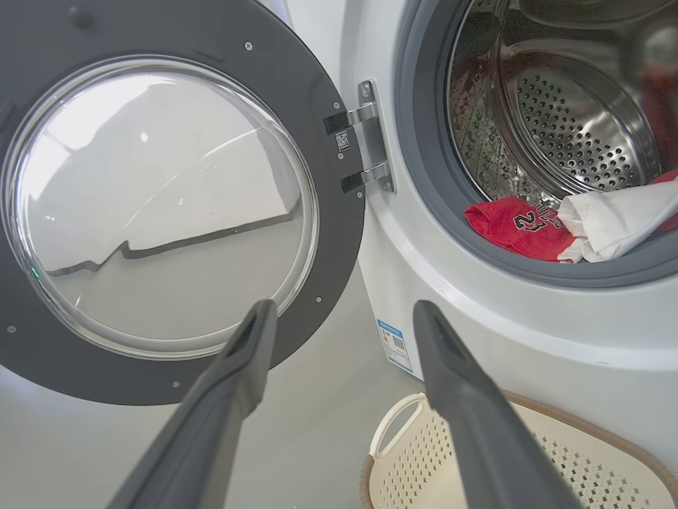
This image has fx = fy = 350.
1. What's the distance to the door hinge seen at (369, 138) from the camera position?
Looks like 41.9cm.
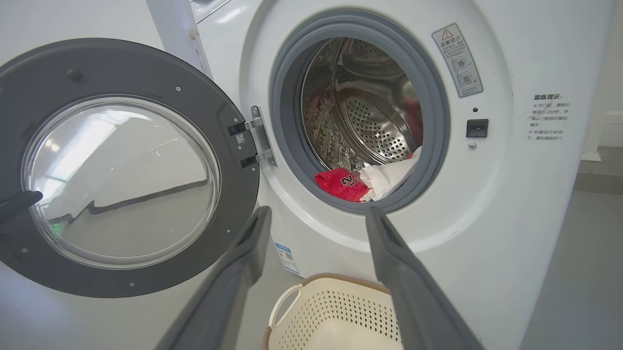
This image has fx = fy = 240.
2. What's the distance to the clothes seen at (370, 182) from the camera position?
Looks like 46.4cm.
